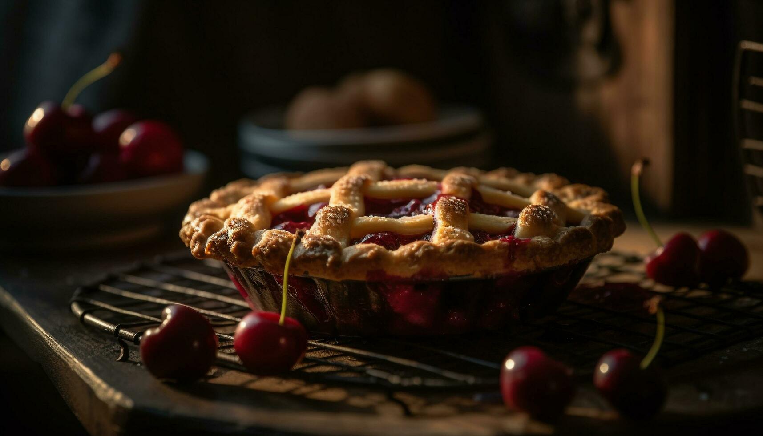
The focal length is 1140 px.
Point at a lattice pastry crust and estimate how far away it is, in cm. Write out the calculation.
Position in the image: (449, 221)
Edges: (183, 224), (623, 221)
Apparent span = √((623 - 183)² + (224 - 221)²) = 440 px
Real span ≈ 17.5 cm
Depth = focal length × real span / apparent span = 1140 × 17.5 / 440 = 45.3 cm
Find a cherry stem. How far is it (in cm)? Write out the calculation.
Position in the image: (286, 280)
Edges: (280, 324), (295, 234)
Apparent span = √((295 - 280)² + (324 - 234)²) = 91 px
Real span ≈ 3.3 cm
Depth = focal length × real span / apparent span = 1140 × 3.3 / 91 = 41.3 cm
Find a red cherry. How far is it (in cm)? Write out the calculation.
Position in the image: (179, 345)
Edges: (147, 368), (209, 324)
Apparent span = √((209 - 147)² + (368 - 324)²) = 76 px
Real span ≈ 2.8 cm
Depth = focal length × real span / apparent span = 1140 × 2.8 / 76 = 42.0 cm
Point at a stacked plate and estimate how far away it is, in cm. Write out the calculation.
Position in the image: (362, 143)
Edges: (241, 147), (490, 138)
Apparent span = √((490 - 241)² + (147 - 138)²) = 249 px
Real span ≈ 15.7 cm
Depth = focal length × real span / apparent span = 1140 × 15.7 / 249 = 71.9 cm
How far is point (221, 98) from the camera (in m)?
0.881
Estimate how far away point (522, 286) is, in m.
0.439
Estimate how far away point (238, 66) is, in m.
0.877
